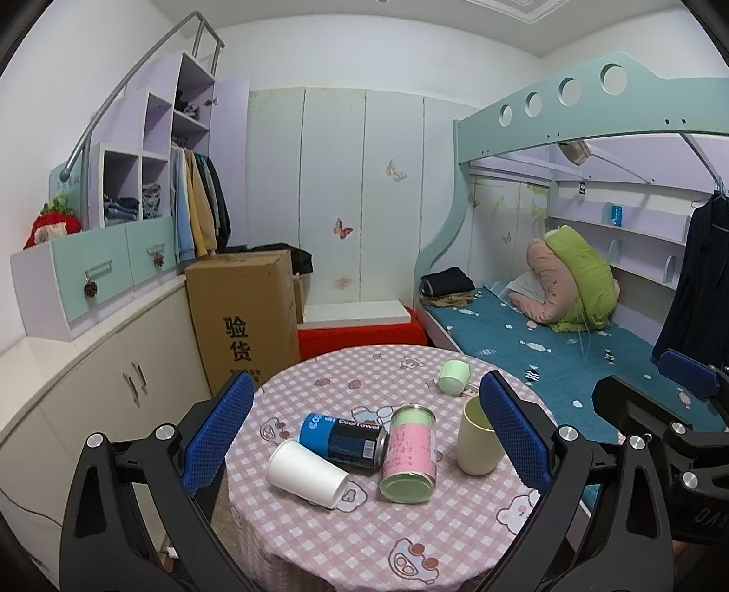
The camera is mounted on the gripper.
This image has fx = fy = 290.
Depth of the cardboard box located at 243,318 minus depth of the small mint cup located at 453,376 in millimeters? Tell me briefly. Roughly 657 millimetres.
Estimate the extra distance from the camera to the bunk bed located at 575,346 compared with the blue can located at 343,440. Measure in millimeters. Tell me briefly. Looks like 821 millimetres.
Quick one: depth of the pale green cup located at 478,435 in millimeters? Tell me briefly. That's 293 millimetres.
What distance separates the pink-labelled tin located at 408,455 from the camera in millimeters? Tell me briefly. Its depth is about 300 millimetres.
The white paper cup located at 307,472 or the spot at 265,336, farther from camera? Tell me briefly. I'd go with the spot at 265,336.
